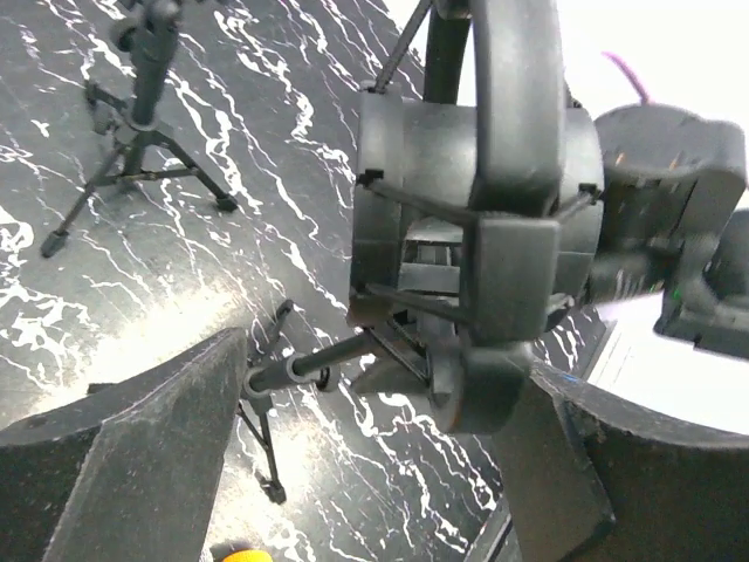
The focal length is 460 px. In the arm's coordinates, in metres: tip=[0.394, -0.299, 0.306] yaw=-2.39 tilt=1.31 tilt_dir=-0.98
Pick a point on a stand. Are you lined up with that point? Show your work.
Stand: at (149, 38)
Going straight down, the gripper lands at: (182, 419)
Offset right in the picture ~ -0.083 m
Offset up in the picture ~ 0.185 m
Picture right, in the arm's axes = (cos(yaw), sin(yaw)) = (cos(-2.39), sin(-2.39)) = (-0.731, -0.683)
Picture up, in the arm's axes = (-sin(yaw), cos(yaw)) = (0.683, -0.731)
Move = offset right * picture right + offset up * picture up = -0.083 * (-0.731, -0.683) + 0.185 * (0.683, -0.731) = (0.187, -0.079) m
New position = tip + move = (0.394, -0.299) + (0.187, -0.079) = (0.581, -0.378) m
Distance to move = sqrt(0.187**2 + (-0.079)**2) = 0.203 m
Lined up (within 0.02 m)? 0.203 >= 0.02, so no
